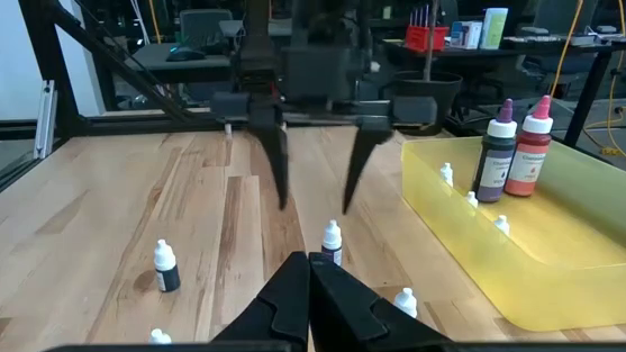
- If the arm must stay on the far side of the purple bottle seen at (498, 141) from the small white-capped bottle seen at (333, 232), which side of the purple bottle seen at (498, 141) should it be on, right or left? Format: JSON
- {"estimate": "right"}
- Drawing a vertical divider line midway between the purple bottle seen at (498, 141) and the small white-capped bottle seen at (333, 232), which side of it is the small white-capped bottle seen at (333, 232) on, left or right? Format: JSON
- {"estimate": "left"}
